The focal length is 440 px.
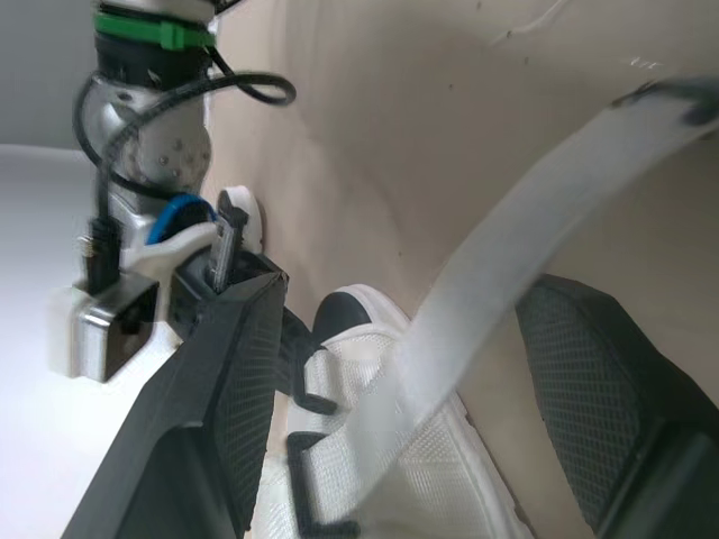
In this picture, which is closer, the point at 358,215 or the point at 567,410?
the point at 567,410

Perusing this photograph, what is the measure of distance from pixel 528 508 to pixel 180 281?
0.179 metres

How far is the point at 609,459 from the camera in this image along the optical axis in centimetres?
6.4

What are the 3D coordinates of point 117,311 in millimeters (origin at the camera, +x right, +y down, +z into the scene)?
(-102, 18, 184)

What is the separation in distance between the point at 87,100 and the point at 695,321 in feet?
0.952

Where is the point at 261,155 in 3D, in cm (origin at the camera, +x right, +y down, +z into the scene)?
(-9.1, -10.3, 40.3)

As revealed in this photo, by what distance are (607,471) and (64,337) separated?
0.199m

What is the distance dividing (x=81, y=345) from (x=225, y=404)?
0.521ft

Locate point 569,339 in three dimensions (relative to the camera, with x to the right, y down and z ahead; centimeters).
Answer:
(3.6, 1.2, 7.6)

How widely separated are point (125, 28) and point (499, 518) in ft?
0.899

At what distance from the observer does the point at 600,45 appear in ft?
0.373

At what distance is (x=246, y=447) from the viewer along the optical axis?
0.234 feet

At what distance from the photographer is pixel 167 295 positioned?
0.224 m

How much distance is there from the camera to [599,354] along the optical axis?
6.8 cm

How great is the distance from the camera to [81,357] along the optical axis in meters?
0.189

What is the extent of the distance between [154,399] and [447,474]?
108 millimetres

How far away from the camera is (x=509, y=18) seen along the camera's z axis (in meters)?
0.144

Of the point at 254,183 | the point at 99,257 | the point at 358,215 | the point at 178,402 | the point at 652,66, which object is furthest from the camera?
the point at 254,183

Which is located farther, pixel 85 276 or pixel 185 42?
pixel 185 42

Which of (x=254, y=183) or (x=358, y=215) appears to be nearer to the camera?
(x=358, y=215)

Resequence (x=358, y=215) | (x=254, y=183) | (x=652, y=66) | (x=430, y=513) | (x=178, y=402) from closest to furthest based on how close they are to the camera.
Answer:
(x=178, y=402), (x=652, y=66), (x=430, y=513), (x=358, y=215), (x=254, y=183)

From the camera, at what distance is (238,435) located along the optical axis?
0.068 metres

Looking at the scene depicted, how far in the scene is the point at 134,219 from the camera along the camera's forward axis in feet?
0.847
